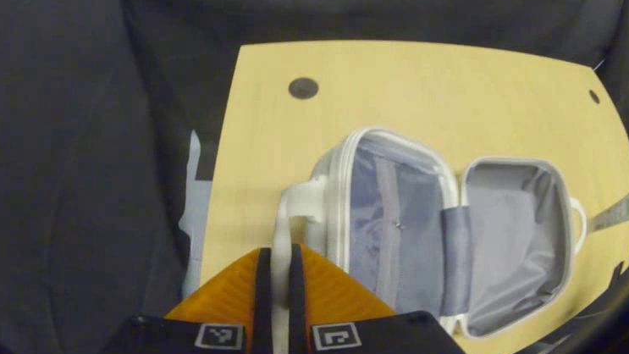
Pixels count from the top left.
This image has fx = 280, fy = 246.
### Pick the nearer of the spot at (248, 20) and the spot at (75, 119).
The closer one is the spot at (75, 119).

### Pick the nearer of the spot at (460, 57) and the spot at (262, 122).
The closer one is the spot at (262, 122).

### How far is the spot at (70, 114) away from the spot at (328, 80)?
~672 millimetres

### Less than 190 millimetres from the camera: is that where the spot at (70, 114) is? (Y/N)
N

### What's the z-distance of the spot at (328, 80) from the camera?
567 millimetres.

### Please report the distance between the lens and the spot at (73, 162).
It's 499 millimetres away.

